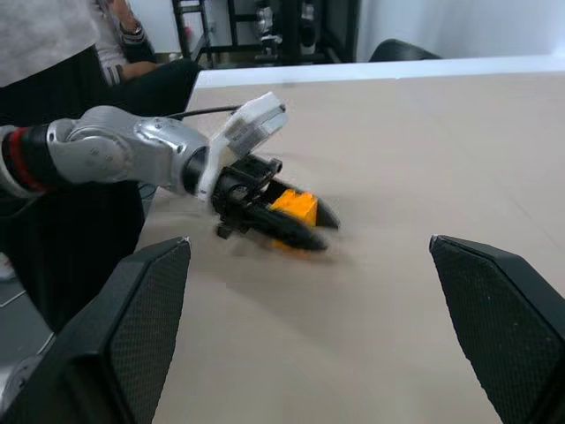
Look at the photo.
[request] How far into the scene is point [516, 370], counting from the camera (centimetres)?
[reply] around 7 centimeters
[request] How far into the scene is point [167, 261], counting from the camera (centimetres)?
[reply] around 8 centimeters
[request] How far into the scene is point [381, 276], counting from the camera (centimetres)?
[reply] around 28 centimeters
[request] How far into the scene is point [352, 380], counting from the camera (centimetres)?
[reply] around 21 centimeters
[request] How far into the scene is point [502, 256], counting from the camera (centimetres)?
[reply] around 8 centimeters
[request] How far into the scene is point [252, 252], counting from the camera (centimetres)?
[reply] around 31 centimeters
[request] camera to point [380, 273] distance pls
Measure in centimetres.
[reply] around 28 centimeters
